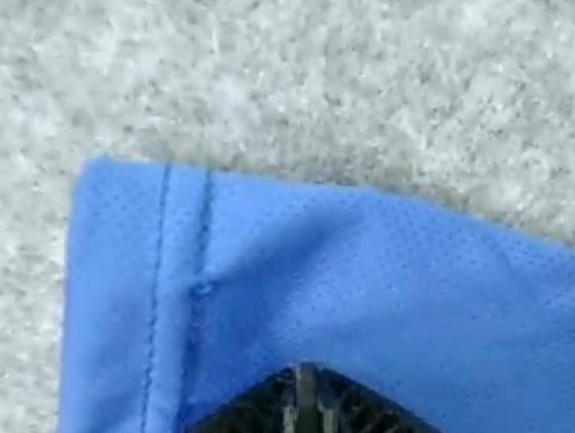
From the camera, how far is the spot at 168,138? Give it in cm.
around 11.4 cm

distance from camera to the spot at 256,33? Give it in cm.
around 11.2 cm

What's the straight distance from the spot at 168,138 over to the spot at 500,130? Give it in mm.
around 52 mm

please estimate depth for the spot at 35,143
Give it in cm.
around 11.5 cm

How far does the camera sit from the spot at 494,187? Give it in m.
around 0.112 m

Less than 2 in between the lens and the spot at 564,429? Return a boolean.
false

